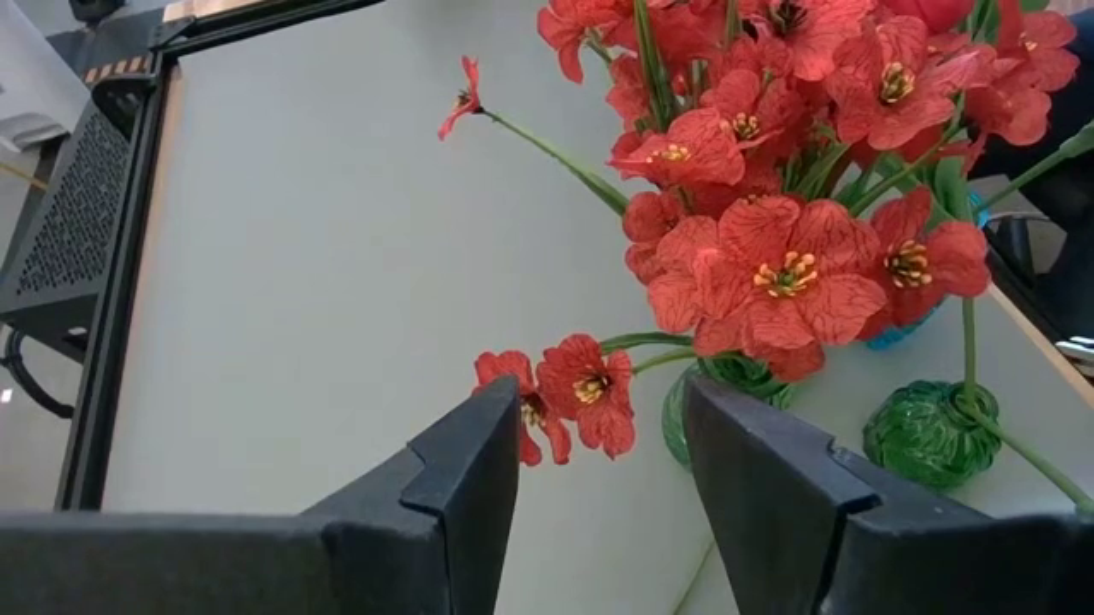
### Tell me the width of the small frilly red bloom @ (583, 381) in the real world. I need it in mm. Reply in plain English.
The estimated width of the small frilly red bloom @ (583, 381) is 28 millimeters.

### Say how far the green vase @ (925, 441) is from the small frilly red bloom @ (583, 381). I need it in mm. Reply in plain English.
Measured point to point, the green vase @ (925, 441) and the small frilly red bloom @ (583, 381) are 293 millimeters apart.

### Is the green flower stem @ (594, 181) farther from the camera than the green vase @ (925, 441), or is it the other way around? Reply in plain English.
Of the green flower stem @ (594, 181) and the green vase @ (925, 441), the one with the larger depth is the green vase.

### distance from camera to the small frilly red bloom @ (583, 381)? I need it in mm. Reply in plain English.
The depth of the small frilly red bloom @ (583, 381) is 137 millimeters.

